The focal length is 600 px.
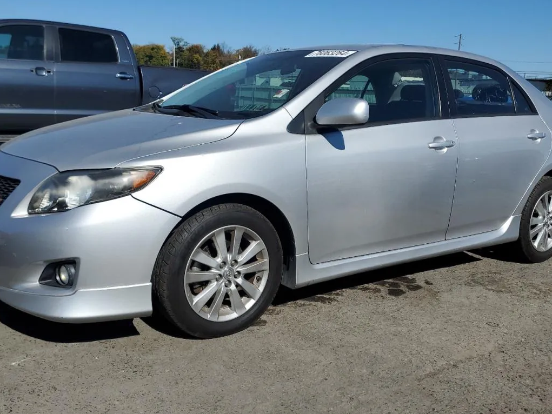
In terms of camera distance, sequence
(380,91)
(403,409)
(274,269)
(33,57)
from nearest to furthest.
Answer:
(403,409)
(274,269)
(380,91)
(33,57)

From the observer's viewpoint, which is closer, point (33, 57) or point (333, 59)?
point (333, 59)

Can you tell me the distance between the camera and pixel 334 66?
376 centimetres

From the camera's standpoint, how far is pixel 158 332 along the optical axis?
3350mm

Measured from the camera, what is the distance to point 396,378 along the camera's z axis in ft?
9.73

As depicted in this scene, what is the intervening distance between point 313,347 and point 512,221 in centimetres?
224

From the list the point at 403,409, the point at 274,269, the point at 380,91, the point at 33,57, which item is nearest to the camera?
the point at 403,409

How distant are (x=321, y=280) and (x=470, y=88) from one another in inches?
75.9

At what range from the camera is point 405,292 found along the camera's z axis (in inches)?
164

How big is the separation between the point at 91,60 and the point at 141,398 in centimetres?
678

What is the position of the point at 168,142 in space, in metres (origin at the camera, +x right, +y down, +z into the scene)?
(-0.56, -0.33, 3.13)

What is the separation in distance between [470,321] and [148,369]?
1974 millimetres

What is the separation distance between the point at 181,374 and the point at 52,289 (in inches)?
29.5

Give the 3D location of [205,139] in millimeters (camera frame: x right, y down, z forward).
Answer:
(-376, -360, 3212)

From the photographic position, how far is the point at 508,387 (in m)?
2.93

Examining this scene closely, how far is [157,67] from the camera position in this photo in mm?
8766

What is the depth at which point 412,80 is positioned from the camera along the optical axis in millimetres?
4167

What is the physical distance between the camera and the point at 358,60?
12.6 ft

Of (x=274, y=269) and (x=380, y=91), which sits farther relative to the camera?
(x=380, y=91)

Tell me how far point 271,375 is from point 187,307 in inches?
21.9

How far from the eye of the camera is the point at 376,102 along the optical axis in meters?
3.96

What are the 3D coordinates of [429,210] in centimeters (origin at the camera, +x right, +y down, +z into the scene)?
(101, 2, 402)

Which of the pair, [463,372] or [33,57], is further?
[33,57]
